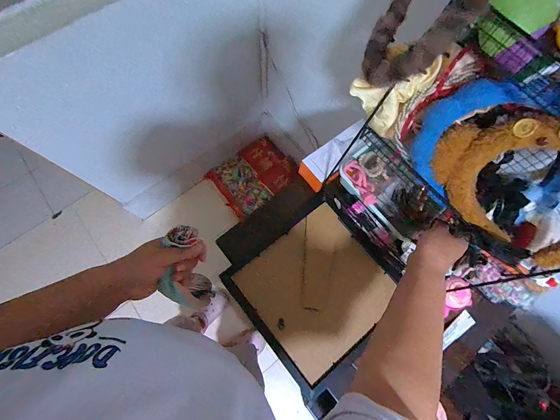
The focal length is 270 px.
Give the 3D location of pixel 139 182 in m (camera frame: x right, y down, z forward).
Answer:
(-0.548, -0.105, 1.055)

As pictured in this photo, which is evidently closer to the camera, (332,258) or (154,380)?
(154,380)

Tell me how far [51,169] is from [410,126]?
107.5 centimetres

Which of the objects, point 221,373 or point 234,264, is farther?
point 234,264

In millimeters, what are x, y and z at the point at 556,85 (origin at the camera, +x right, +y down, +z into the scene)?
(248, -111, 243)

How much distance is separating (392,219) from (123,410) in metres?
0.486

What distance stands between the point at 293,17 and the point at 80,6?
508 mm

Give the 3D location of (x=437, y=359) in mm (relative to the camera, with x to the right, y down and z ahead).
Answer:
(185, 176, 318)

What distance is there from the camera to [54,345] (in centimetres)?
21.9

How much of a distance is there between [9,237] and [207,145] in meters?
0.792

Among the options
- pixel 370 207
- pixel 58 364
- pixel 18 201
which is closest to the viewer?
pixel 58 364

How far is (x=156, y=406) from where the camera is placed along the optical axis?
218 mm

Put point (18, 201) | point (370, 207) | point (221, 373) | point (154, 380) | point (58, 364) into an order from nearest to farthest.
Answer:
point (58, 364), point (154, 380), point (221, 373), point (370, 207), point (18, 201)

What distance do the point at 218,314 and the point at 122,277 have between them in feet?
2.798

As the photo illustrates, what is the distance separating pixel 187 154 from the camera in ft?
3.696

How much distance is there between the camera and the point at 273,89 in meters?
1.059

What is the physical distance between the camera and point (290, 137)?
1199mm

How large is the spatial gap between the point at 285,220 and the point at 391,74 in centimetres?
33.6

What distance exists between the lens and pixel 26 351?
20.8 centimetres

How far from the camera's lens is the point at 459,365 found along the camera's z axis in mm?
719

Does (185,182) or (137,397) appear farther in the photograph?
(185,182)

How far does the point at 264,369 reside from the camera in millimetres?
1088

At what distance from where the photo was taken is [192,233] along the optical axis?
36.7 centimetres
